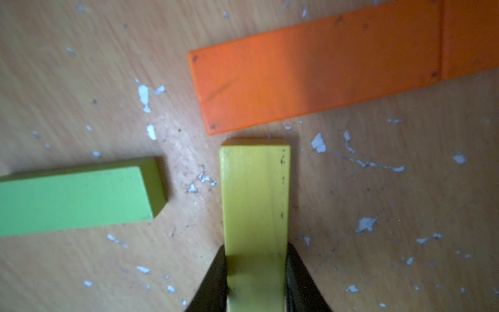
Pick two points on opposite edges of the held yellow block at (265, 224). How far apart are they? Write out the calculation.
Real size ≈ 2.9 cm
Opposite edges: (223, 224), (288, 224)
Apparent size = 288 − 223 = 65 px
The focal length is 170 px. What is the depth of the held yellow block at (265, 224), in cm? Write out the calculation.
Distance = focal length × real size / apparent size = 170 × 2.9 / 65 = 7.6 cm
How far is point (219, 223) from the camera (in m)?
0.093
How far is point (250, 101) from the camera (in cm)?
6.7
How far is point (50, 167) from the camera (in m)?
0.087
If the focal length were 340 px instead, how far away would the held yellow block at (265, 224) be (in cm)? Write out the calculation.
Distance = focal length × real size / apparent size = 340 × 2.9 / 65 = 15.2 cm
